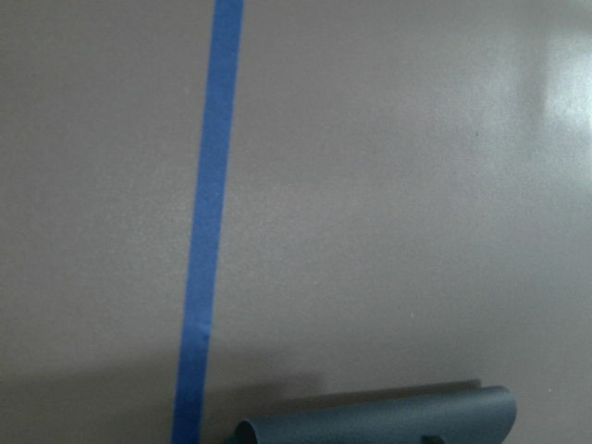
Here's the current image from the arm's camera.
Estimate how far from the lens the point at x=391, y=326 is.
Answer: 208 mm.
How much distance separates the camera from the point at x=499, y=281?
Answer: 262 mm.
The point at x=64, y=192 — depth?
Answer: 121 mm.
